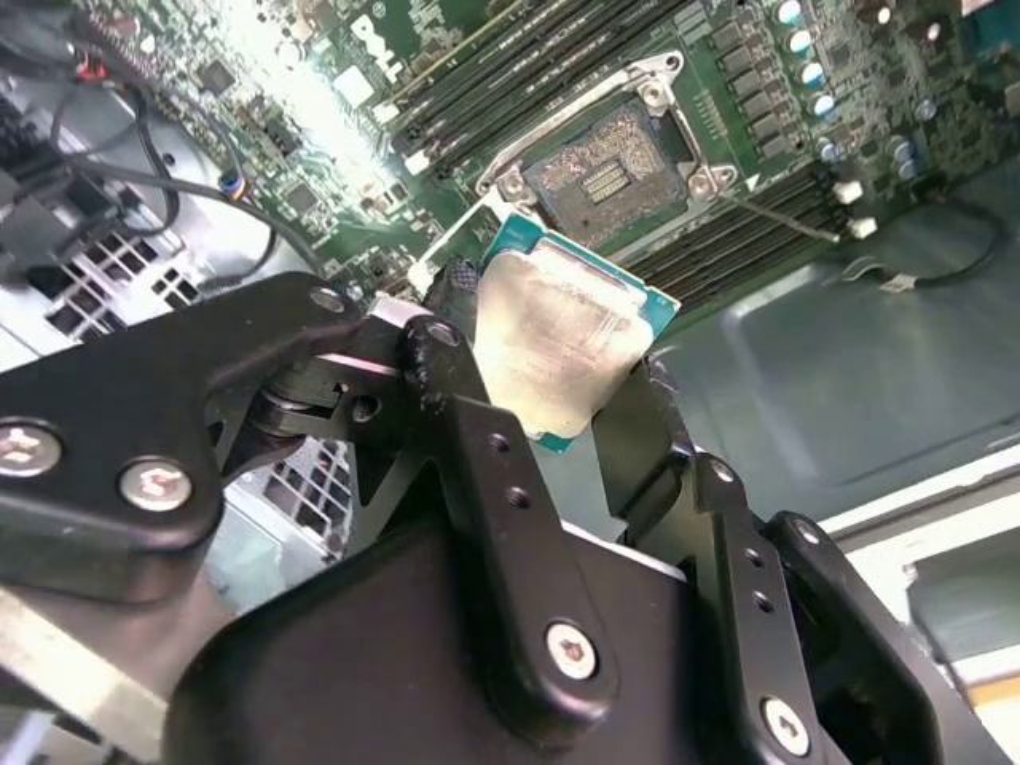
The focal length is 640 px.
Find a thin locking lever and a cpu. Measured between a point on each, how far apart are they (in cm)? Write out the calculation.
Thin locking lever: pixel (799, 223), depth ≈ 29.3 cm
Cpu: pixel (558, 341), depth ≈ 14.6 cm
Gap in the image plane ≈ 14.0 cm
Depth gap = 29.3 − 14.6 = 14.7 cm
Distance = √(gap in the image plane² + depth gap²) = √(14.0² + 14.7²) = 20.3 cm
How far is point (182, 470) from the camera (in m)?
0.06
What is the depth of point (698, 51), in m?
0.26
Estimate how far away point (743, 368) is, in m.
0.29
